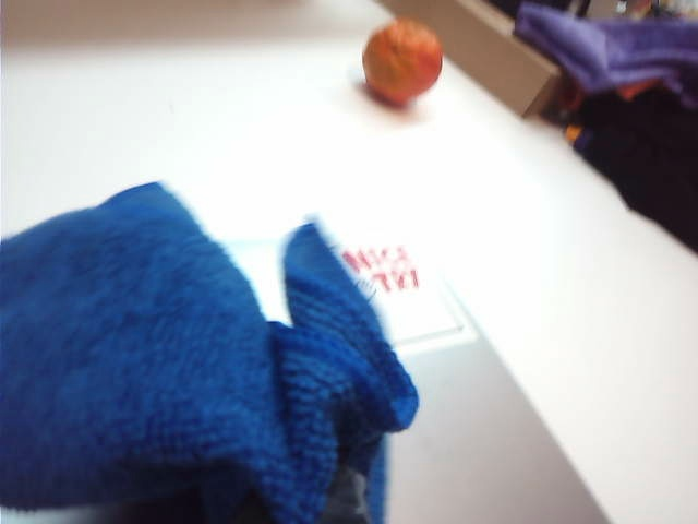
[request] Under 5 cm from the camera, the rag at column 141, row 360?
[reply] no
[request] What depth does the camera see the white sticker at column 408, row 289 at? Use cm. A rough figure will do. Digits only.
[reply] 30
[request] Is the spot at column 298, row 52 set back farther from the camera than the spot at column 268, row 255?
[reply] yes
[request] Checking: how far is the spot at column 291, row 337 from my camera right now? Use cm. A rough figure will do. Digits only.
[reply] 13
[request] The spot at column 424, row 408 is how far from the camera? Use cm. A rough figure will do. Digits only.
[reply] 25
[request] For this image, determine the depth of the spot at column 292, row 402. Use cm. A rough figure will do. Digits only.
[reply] 12
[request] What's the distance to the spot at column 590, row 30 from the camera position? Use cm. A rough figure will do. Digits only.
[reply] 55
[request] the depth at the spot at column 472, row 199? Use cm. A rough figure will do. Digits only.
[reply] 44
